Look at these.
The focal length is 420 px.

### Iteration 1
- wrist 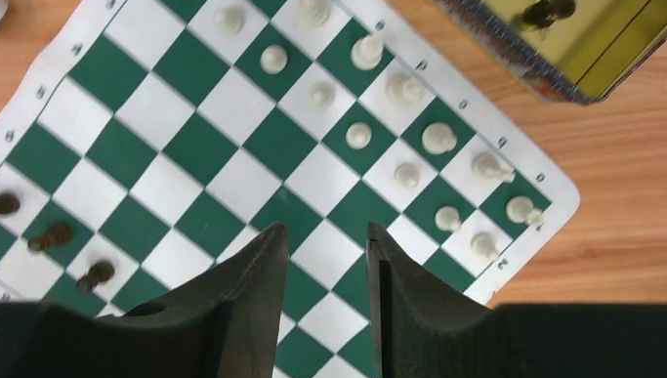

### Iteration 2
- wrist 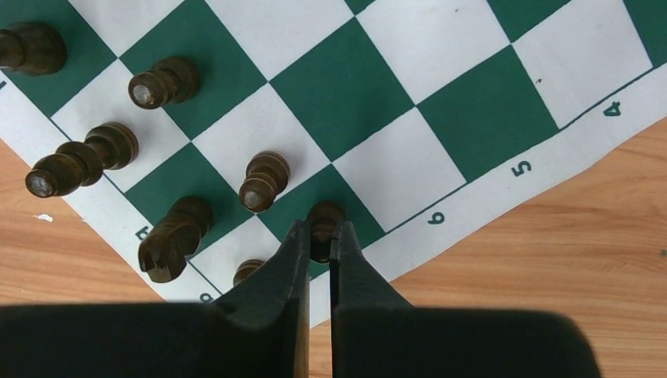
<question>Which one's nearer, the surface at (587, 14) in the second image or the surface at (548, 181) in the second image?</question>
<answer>the surface at (587, 14) in the second image</answer>
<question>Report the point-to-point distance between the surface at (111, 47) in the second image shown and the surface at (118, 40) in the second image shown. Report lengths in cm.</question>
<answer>0.4 centimetres</answer>
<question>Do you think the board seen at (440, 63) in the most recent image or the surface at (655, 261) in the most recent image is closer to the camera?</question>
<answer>the board seen at (440, 63) in the most recent image</answer>
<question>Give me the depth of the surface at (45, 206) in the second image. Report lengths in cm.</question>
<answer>17.1 centimetres</answer>
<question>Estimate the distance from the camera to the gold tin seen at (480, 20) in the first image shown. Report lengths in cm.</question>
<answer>22.8 centimetres</answer>
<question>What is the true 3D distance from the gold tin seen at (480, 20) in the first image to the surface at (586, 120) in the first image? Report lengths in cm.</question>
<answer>11.3 centimetres</answer>
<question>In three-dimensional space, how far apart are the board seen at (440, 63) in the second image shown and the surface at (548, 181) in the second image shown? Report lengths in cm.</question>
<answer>6.2 centimetres</answer>
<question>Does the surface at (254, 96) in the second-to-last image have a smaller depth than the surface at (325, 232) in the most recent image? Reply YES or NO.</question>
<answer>NO</answer>
